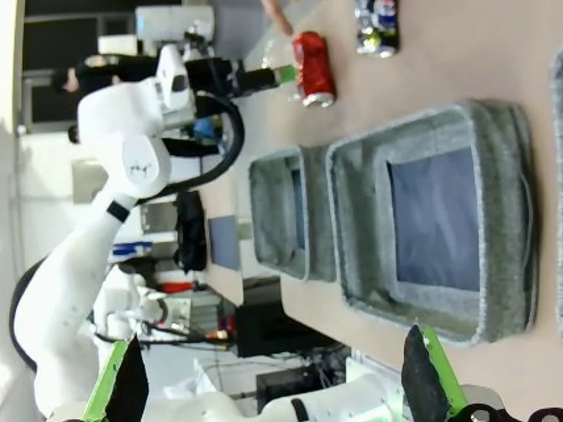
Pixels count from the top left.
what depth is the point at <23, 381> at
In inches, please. It's 170.7 in away.
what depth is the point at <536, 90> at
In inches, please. It's 15.7 in away.
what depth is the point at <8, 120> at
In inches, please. It's 199.0 in away.
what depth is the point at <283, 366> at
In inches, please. It's 117.2 in away.
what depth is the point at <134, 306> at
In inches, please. It's 70.4 in away.
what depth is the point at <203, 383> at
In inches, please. It's 97.6 in away.
